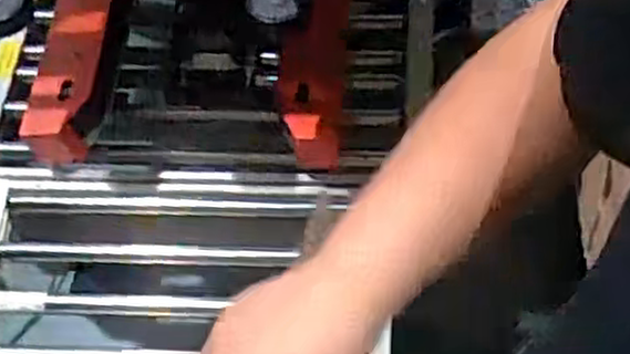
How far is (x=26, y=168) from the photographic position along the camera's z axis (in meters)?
1.207

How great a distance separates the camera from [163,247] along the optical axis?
1.172 meters

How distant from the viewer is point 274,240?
3.863ft

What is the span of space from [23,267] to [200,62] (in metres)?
0.402

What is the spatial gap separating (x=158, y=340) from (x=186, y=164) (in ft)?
0.855

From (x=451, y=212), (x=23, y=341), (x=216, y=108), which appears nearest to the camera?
(x=451, y=212)

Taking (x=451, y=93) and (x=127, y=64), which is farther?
(x=127, y=64)

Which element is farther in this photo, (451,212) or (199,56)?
(199,56)

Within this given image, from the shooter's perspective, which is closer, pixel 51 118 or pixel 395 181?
pixel 395 181

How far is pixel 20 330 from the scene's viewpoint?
43.97 inches

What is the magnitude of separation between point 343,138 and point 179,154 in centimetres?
24.3

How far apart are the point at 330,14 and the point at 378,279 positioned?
90.4 cm

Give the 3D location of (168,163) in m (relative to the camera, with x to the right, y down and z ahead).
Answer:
(-0.213, -0.020, 1.210)

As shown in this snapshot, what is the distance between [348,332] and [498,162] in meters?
0.122

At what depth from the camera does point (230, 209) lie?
1167mm

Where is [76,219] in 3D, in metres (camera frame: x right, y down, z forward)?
(-0.339, 0.061, 1.191)

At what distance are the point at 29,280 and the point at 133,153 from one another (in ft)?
0.761

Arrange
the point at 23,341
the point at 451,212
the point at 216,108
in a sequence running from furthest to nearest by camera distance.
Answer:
1. the point at 216,108
2. the point at 23,341
3. the point at 451,212

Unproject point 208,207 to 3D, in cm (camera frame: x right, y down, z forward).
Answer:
(-15.0, 4.4, 116.9)

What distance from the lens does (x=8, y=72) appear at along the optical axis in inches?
51.72

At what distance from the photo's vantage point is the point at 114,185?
119.6cm

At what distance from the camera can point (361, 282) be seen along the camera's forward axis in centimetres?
44.0

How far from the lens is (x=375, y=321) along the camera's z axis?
17.10 inches
